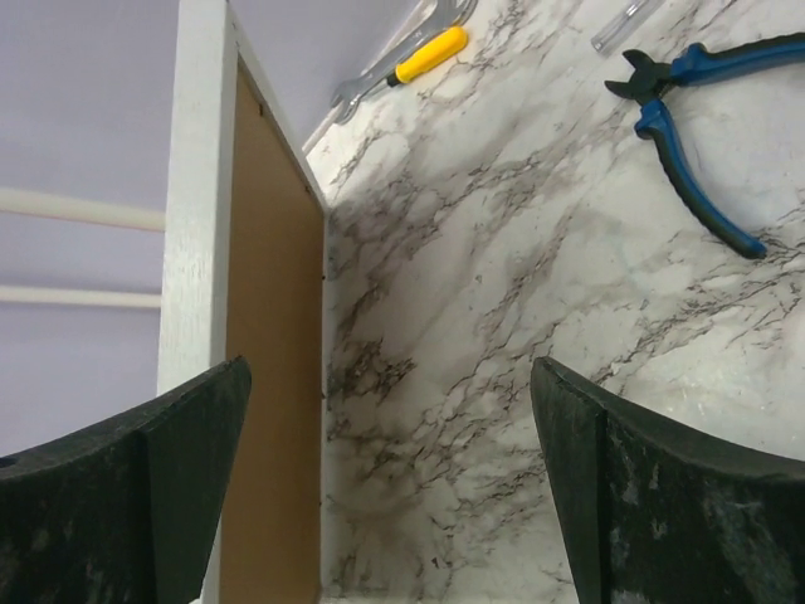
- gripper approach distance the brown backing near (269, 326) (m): 0.132
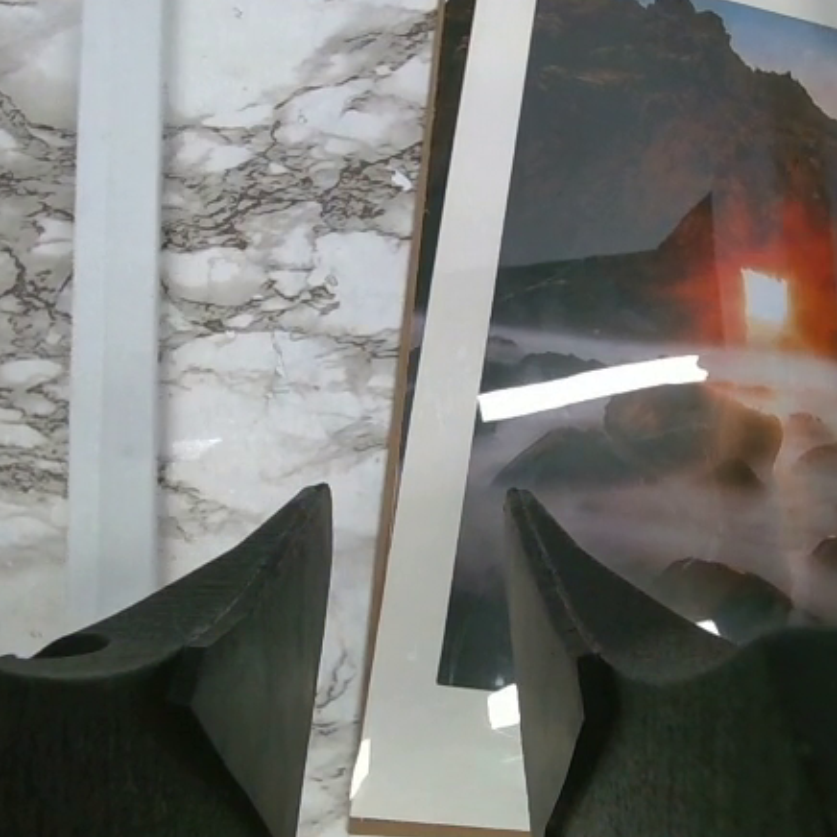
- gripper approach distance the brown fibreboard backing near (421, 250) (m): 0.159
